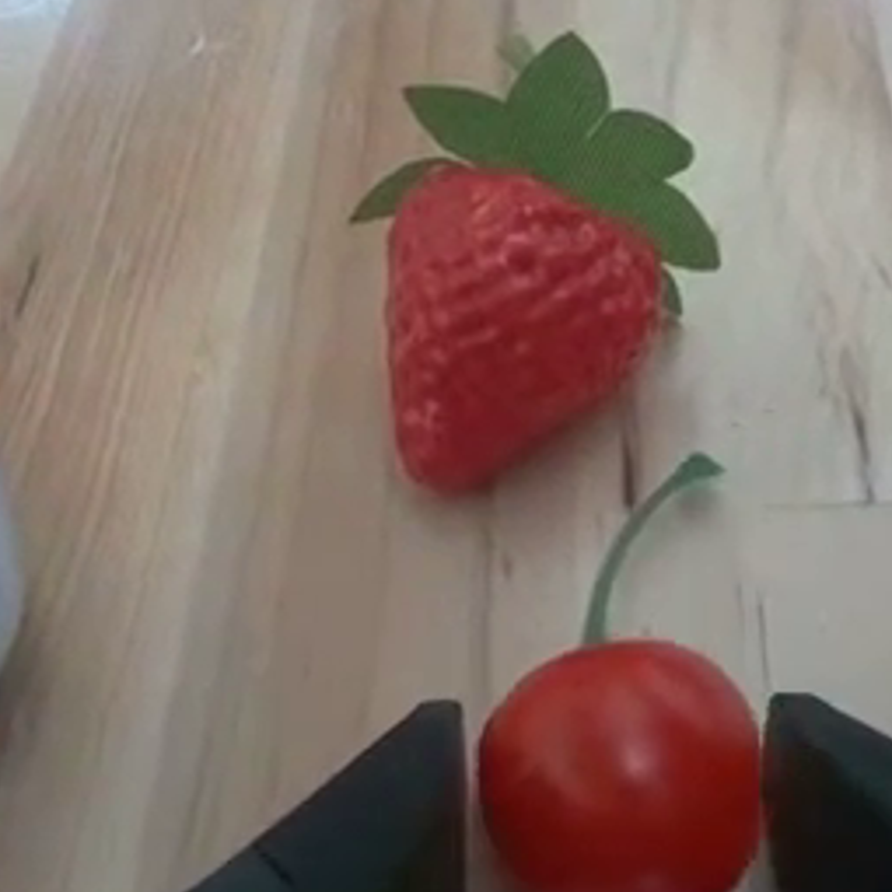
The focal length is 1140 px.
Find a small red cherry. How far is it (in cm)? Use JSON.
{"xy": [620, 795], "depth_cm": 9.3}
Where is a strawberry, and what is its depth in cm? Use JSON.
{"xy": [526, 278], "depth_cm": 11.6}
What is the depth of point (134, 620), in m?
0.13
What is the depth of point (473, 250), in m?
0.12
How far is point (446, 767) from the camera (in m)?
0.09
